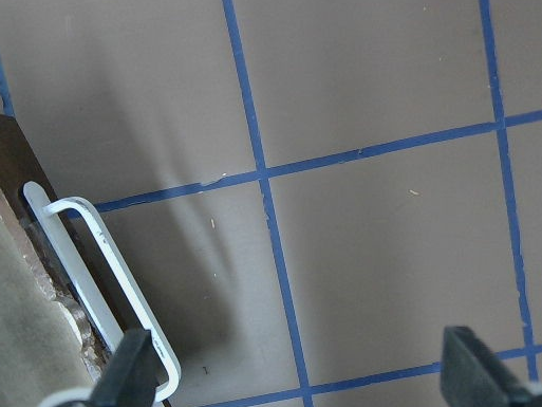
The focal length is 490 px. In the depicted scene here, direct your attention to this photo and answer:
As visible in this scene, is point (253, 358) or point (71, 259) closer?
point (71, 259)

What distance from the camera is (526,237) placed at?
19.52 inches

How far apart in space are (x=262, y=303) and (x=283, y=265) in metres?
0.046

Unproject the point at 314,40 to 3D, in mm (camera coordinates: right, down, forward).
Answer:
(41, -154, 477)

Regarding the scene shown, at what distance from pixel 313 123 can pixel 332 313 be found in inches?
7.64

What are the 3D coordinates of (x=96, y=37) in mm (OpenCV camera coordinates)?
(-168, -160, 479)

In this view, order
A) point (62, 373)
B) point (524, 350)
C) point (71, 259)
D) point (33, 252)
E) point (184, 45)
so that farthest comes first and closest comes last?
point (524, 350)
point (184, 45)
point (62, 373)
point (71, 259)
point (33, 252)

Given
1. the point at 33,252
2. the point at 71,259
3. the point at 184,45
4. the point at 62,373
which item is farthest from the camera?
the point at 184,45

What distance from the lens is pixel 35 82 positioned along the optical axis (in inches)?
19.06

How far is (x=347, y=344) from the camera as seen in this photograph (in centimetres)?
51.1

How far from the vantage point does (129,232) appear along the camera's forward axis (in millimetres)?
500

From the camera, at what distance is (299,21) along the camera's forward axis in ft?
1.558

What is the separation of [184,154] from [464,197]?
28.0 centimetres

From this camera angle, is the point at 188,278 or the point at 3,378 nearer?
the point at 3,378

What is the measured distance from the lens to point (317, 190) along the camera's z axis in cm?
49.3

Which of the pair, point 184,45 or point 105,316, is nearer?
point 105,316

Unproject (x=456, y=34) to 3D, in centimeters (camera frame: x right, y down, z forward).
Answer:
(17.5, -15.9, 47.4)

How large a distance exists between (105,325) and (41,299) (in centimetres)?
8.5

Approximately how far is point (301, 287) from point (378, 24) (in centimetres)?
26.5

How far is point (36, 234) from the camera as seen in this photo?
0.334 metres

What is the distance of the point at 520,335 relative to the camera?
50.8 centimetres

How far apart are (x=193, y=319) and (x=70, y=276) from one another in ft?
0.620

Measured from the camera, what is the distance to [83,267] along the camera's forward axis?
1.197 feet
